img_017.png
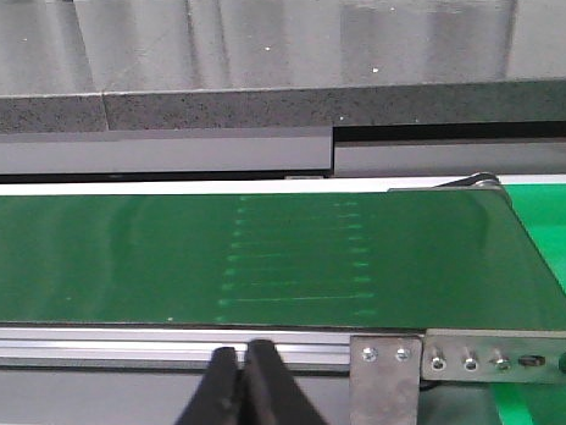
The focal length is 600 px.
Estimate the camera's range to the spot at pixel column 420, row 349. 0.290 m
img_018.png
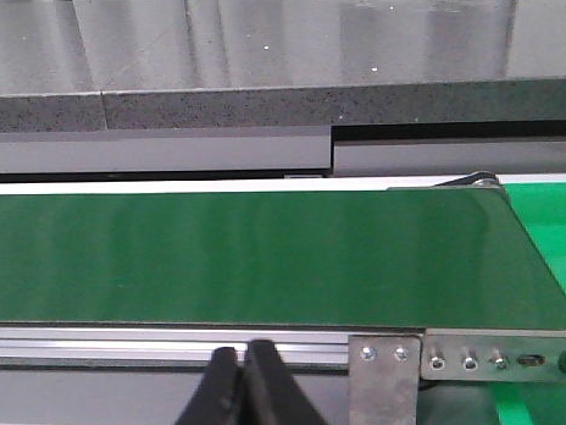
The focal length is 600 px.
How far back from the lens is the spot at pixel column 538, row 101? 0.557 m
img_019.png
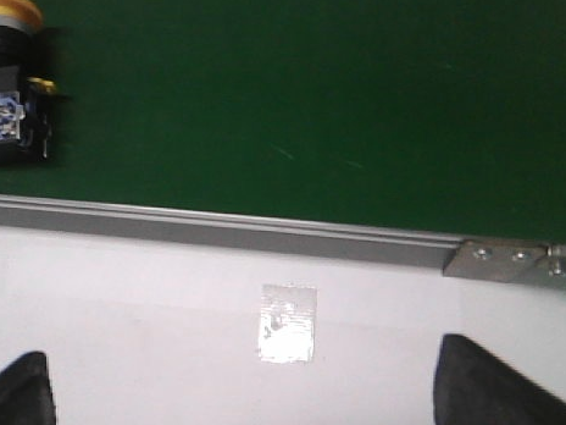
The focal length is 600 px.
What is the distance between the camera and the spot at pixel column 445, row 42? 0.294 m
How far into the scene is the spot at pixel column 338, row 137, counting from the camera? 0.284 m
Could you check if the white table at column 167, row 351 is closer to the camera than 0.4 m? Yep
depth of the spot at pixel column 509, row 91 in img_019 0.284 m
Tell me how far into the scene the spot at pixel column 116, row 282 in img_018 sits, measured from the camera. 0.328 m
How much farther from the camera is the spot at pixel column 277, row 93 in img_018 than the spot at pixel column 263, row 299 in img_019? 0.229 m
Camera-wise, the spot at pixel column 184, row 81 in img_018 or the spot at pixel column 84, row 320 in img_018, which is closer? The spot at pixel column 84, row 320 in img_018
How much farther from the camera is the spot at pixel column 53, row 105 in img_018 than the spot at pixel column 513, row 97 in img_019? 0.293 m
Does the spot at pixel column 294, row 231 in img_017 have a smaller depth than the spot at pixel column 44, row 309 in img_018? Nope
